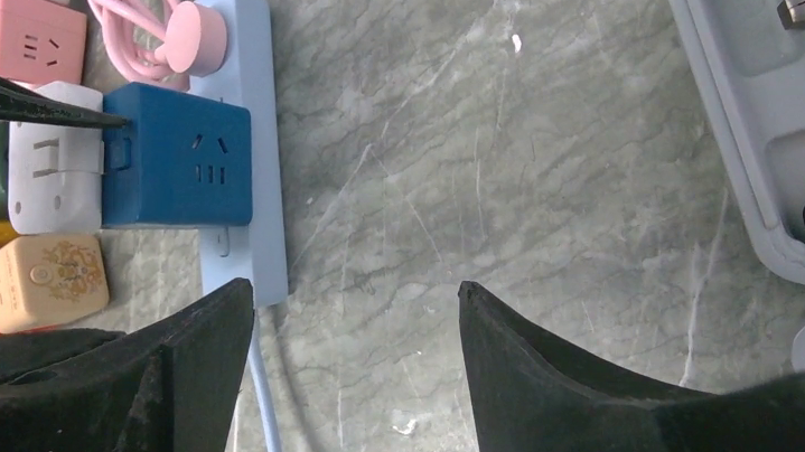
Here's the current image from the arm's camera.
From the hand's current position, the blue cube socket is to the left.
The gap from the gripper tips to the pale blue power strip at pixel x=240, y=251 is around twelve centimetres.
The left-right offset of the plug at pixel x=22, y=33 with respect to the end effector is twenty-three centimetres to the left.
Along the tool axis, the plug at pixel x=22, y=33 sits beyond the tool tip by twenty-three centimetres.
